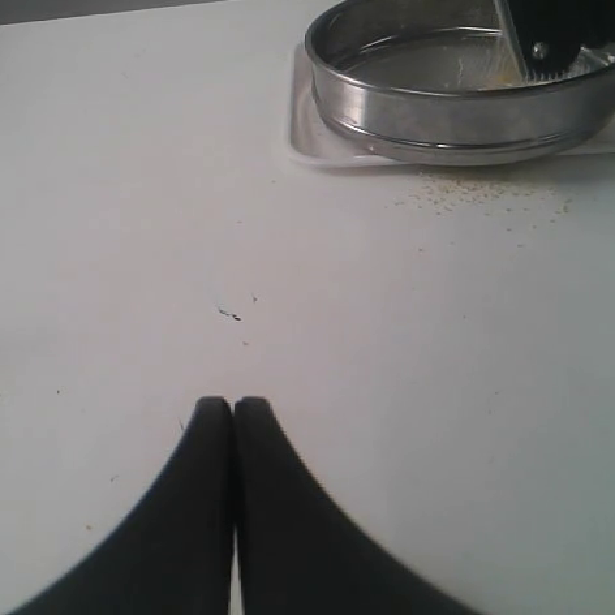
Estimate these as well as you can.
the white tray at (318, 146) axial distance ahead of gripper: 33 cm
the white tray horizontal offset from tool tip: right by 6 cm
